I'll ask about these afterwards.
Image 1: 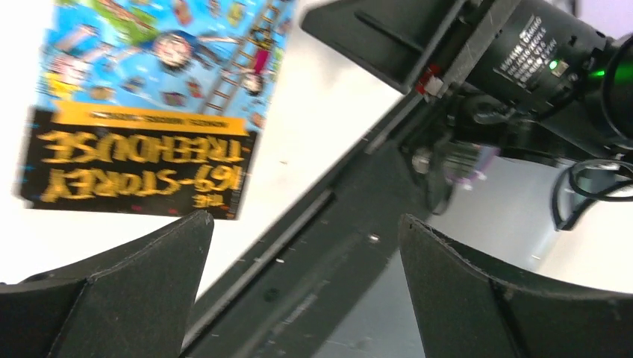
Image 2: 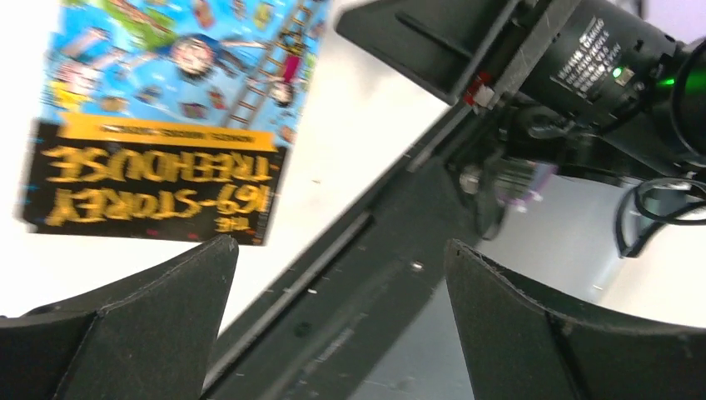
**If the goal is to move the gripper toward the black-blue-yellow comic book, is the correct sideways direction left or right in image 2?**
Left

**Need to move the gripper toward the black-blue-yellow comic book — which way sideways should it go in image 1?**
Left

